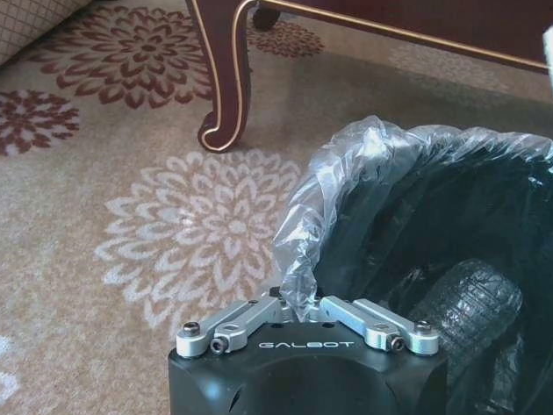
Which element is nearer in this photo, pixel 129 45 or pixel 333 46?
pixel 129 45

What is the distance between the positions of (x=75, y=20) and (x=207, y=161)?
0.69 meters

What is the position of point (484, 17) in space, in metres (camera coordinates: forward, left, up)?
(0.503, -0.301, 0.277)

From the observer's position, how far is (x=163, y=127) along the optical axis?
76.6cm

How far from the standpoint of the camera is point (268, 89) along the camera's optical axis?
95.3 centimetres

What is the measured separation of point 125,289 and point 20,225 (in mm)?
209

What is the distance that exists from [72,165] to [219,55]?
0.34 m

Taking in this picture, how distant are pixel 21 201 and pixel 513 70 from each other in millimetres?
1700

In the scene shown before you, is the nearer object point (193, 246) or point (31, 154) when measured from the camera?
point (193, 246)

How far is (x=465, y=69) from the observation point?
1310 mm

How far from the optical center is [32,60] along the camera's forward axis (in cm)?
84.3

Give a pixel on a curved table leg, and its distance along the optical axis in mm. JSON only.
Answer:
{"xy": [226, 77], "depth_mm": 620}

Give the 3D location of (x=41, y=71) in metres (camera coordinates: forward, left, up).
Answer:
(0.822, 0.557, 0.323)

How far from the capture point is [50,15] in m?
0.85

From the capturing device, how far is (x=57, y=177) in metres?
0.62

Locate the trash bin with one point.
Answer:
[450, 261]

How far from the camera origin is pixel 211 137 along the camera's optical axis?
718 millimetres

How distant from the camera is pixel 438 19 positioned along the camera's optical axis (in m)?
0.51
